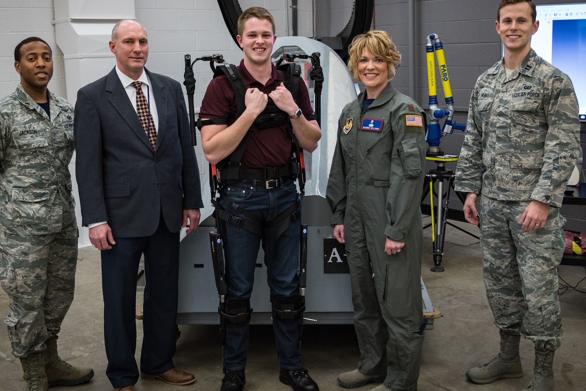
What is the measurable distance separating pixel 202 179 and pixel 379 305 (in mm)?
3770

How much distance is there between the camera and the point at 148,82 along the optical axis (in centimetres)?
254

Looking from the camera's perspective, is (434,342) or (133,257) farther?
(434,342)

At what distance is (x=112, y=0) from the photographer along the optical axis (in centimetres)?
495

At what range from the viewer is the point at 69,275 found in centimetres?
265

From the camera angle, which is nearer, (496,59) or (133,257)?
(133,257)

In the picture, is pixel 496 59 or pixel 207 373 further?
pixel 496 59

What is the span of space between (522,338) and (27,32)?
4.25 metres

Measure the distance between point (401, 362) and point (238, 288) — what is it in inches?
28.2

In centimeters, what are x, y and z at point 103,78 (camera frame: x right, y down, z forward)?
(-77, -47, 248)

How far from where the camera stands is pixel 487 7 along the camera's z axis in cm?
508

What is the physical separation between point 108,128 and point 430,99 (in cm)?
274

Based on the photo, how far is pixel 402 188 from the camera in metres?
2.33

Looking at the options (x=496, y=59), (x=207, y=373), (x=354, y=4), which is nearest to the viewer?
(x=207, y=373)

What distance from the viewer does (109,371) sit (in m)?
2.60

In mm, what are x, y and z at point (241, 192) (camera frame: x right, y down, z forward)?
(-203, -10, 2435)

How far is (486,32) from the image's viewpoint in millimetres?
5115

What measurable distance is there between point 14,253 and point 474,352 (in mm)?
2137

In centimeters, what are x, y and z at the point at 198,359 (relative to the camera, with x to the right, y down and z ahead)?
(-46, 80, 301)

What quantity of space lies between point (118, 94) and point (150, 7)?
3442 millimetres

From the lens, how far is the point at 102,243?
7.93 ft

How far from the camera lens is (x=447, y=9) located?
5.37 m

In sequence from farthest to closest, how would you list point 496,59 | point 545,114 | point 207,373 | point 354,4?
point 496,59 → point 354,4 → point 207,373 → point 545,114
